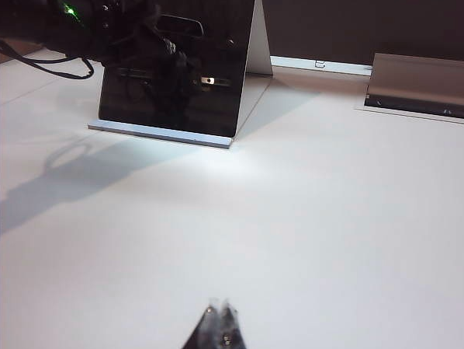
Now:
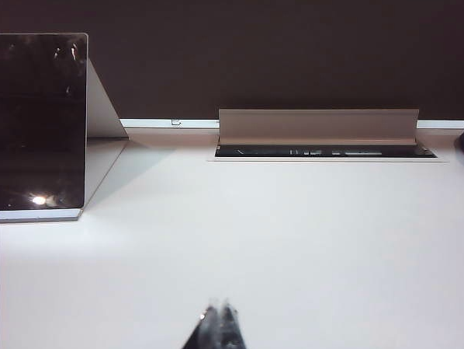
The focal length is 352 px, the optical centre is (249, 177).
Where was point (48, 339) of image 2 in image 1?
[208, 251]
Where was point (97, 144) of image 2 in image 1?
[247, 79]
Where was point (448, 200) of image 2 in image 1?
out of view
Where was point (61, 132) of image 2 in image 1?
[223, 60]
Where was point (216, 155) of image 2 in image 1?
[366, 103]
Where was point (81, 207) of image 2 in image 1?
[232, 136]
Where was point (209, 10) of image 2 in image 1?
out of view
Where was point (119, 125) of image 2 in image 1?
[268, 62]
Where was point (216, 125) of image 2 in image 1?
[367, 72]
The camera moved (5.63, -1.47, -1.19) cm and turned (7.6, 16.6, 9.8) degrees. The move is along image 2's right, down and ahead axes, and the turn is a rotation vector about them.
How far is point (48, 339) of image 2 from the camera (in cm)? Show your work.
Same point in image 1: (208, 251)
Lens distortion: small
Without the rotation = (208, 251) rotated by (-7.6, -16.6, -9.8) degrees = (114, 326)
Shift in x = 114 - 48 = 66 px
Pixels from centre = 114 - 249 = -135 px
Depth = (focal length · move right - pixels from centre · move ahead) / shift = (352 · 5.63 - (-135) · (-1.19)) / 66 = (1981.76 - 160.65) / 66 = 1821.11 / 66 = 27.6 cm
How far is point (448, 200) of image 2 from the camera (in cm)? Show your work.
Same point in image 1: out of view, so can't triangulate
Depth by eye ≈ 47.9 cm
